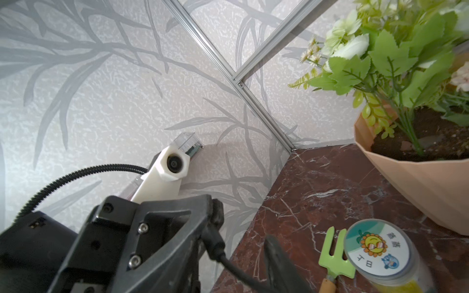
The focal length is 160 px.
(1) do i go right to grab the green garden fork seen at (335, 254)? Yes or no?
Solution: yes
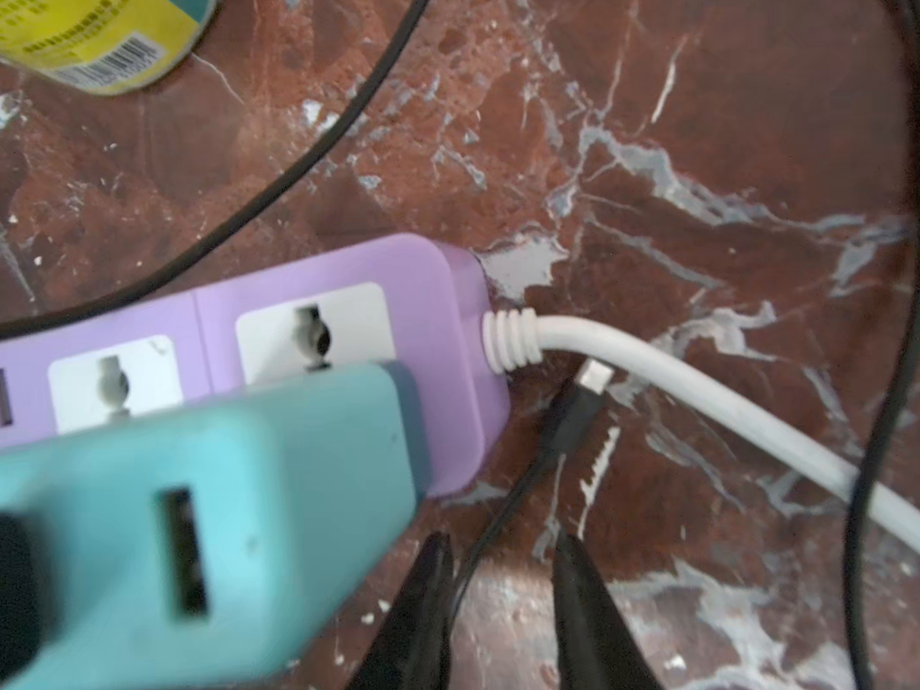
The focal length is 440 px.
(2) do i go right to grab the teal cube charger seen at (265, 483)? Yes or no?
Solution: no
